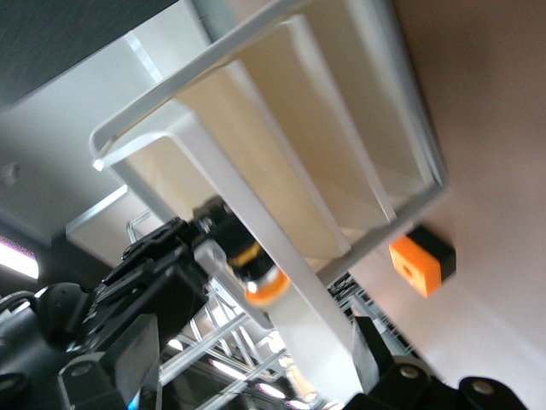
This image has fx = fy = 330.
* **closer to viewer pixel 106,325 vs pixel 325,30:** pixel 106,325
